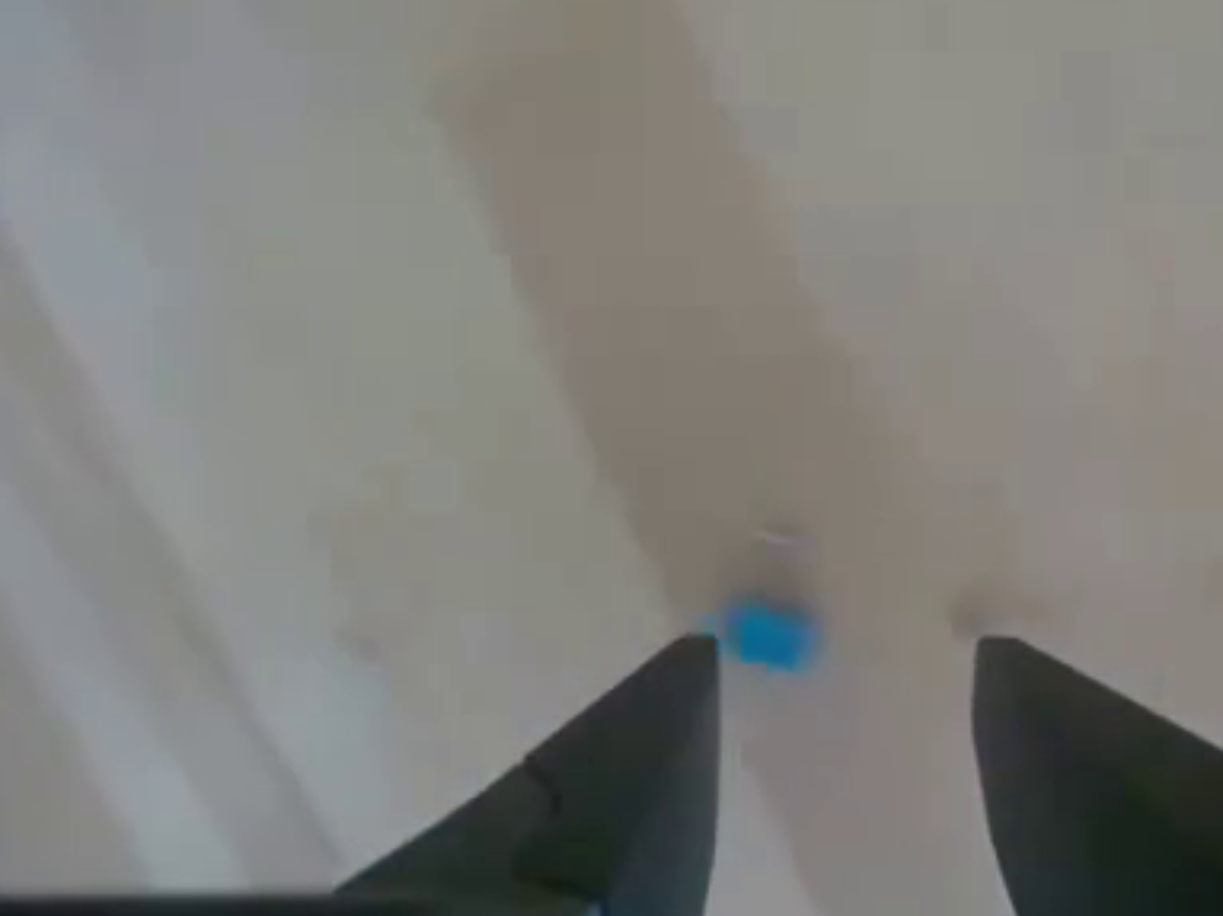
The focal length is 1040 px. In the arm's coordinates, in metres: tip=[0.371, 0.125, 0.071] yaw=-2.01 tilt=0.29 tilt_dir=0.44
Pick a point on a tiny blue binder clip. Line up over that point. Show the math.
Tiny blue binder clip: at (767, 633)
Spot straight below the gripper: (922, 555)
Offset right in the picture ≈ -0.028 m
Offset up in the picture ≈ -0.016 m
Picture right, in the arm's axes = (cos(yaw), sin(yaw)) = (cos(-2.01), sin(-2.01)) = (-0.425, -0.905)
Picture up, in the arm's axes = (-sin(yaw), cos(yaw)) = (0.905, -0.425)
Move = offset right × picture right + offset up × picture up = -0.028 × (-0.425, -0.905) + (-0.016) × (0.905, -0.425) = (-0.003, 0.032) m
Goal = tip + move = (0.371, 0.125) + (-0.003, 0.032) = (0.368, 0.157) m
Length of the move = √((-0.003)² + 0.032²) = 0.032 m
Lined up before moving (within 0.02 m)? 0.032 ≥ 0.02, so no
